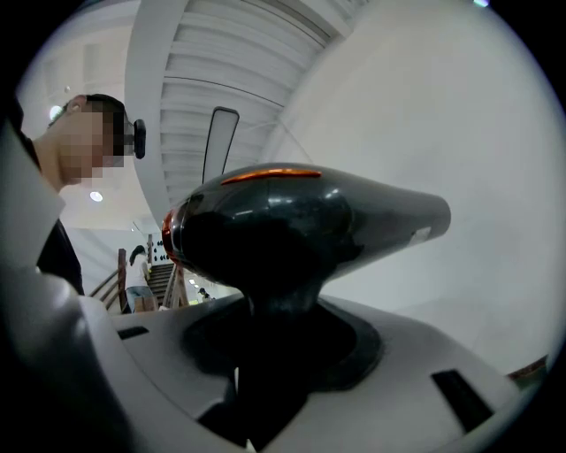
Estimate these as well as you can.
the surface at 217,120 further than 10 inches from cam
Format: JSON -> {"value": true}
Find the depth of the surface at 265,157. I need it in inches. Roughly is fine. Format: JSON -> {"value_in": 56}
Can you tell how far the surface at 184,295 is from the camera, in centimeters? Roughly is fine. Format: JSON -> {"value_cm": 221}
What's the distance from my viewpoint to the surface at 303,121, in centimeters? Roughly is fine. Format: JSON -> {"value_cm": 92}
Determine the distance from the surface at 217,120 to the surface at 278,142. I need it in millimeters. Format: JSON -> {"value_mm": 635}
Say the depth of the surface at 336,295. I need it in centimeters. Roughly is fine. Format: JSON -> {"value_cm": 82}
